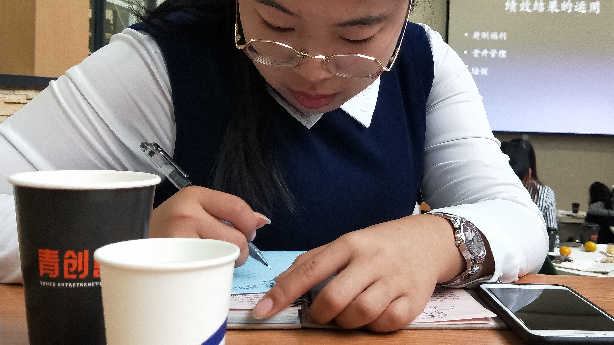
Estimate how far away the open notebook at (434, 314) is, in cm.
50.8
